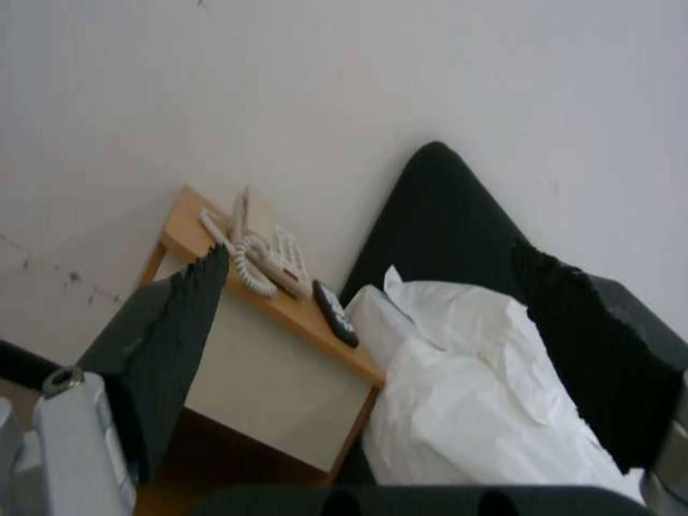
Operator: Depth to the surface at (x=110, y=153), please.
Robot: Roughly 68.5 centimetres.
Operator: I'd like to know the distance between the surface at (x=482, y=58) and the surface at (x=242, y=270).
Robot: About 75.0 centimetres, straight-line.
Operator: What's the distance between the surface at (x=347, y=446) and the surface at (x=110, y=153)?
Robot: They're about 62.4 centimetres apart.
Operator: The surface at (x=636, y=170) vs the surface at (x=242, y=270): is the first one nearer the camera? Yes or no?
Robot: no
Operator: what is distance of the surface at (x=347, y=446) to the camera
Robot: Maybe 61.2 centimetres.
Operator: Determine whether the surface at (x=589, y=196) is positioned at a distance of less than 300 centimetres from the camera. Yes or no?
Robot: yes
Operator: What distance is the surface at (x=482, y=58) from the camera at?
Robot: Estimated at 88.5 centimetres.
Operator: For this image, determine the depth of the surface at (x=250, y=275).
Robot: Around 48.3 centimetres.
